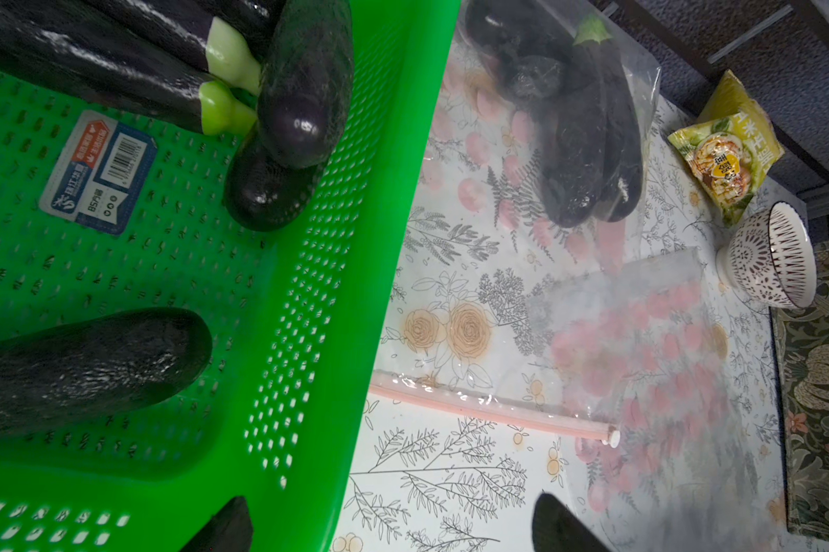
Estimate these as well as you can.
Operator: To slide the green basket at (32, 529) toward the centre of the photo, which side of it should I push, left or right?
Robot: Left.
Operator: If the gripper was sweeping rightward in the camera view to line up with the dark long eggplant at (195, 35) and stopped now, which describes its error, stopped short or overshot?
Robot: Overshot.
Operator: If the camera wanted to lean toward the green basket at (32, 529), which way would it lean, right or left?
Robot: Left.
